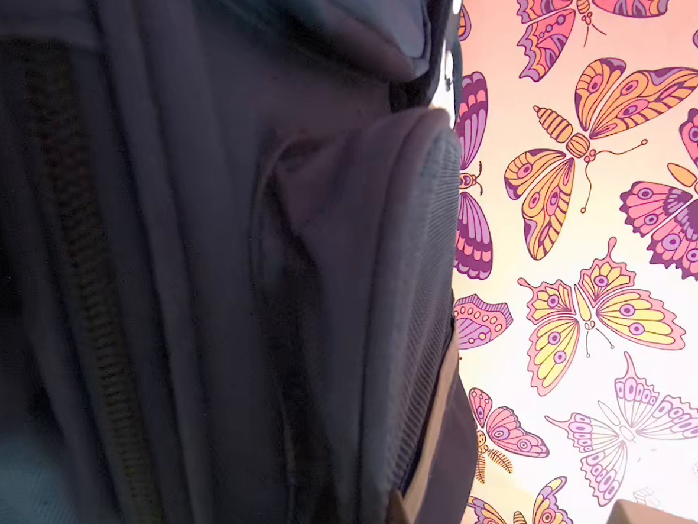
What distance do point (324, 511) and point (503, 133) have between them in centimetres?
70.6

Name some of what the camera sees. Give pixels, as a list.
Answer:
- zip (90, 306)

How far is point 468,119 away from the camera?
0.701m

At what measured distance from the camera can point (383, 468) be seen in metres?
0.073

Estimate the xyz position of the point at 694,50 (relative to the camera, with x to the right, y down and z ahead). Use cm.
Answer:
(50.9, -28.8, 58.7)

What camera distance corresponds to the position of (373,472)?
0.072m

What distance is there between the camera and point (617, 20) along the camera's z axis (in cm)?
61.7

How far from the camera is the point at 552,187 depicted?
0.662 metres

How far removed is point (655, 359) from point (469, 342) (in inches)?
11.60

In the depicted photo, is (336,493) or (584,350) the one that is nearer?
(336,493)

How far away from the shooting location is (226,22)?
0.070 m

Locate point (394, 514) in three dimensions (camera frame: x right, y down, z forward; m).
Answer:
(0.009, 0.048, 0.077)

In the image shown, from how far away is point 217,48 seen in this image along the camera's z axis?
0.226 ft

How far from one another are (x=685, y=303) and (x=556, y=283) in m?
0.188

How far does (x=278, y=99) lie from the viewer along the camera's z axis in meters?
0.084

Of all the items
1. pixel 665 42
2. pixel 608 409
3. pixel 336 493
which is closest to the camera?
pixel 336 493

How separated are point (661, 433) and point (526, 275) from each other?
1.071 ft

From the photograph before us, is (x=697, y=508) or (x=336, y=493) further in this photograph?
(x=697, y=508)
